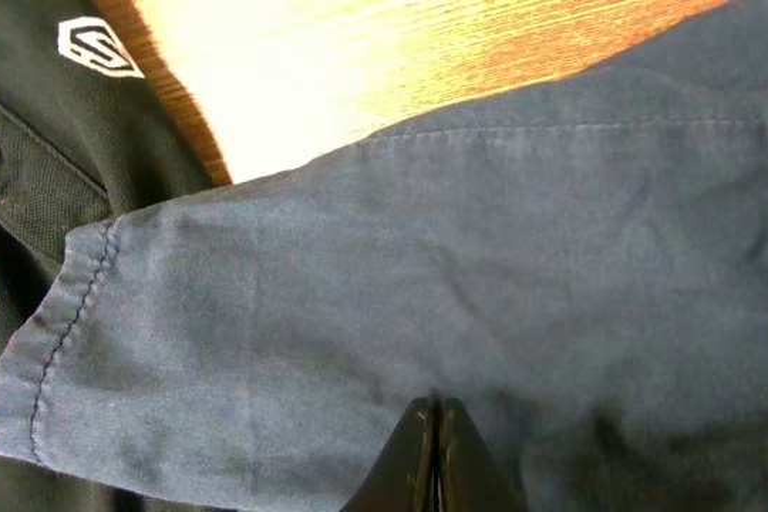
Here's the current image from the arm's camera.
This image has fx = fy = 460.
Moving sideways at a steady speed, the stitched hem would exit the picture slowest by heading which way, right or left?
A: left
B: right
B
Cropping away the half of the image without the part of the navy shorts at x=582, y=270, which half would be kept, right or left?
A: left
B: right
B
